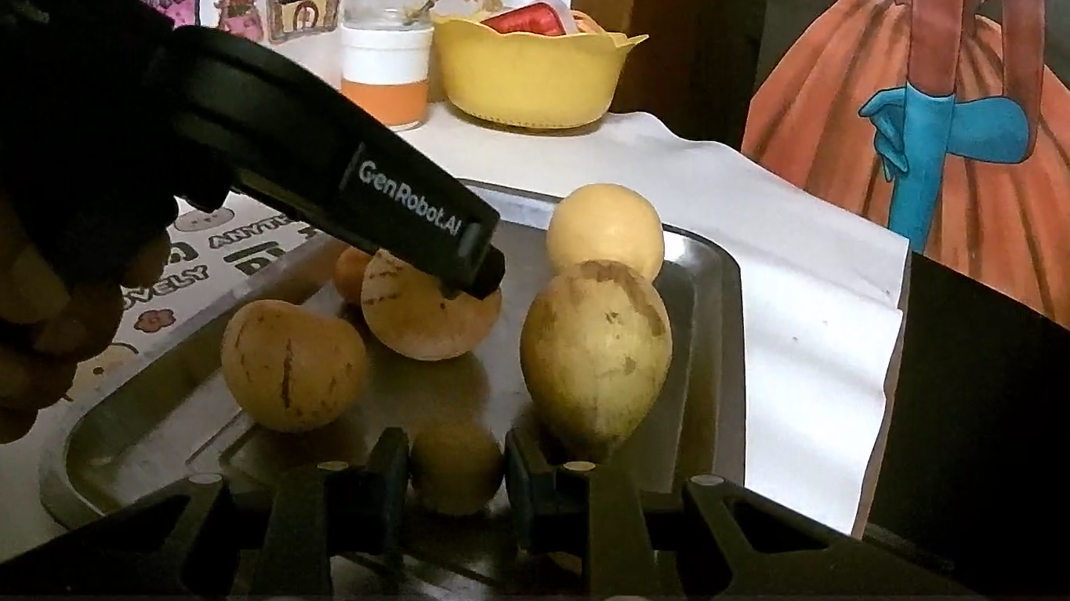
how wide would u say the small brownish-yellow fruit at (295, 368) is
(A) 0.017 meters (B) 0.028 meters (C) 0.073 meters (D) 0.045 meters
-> D
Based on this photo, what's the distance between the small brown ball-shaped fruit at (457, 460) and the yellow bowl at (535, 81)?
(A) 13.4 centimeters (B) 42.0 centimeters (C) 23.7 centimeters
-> B
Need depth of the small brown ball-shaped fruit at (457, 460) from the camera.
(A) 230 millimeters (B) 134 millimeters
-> B
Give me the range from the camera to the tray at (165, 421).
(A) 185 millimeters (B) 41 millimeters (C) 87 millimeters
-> A
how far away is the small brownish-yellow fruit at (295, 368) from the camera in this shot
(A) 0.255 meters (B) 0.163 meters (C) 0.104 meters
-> B
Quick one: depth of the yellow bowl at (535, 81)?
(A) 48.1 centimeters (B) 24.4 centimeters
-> A
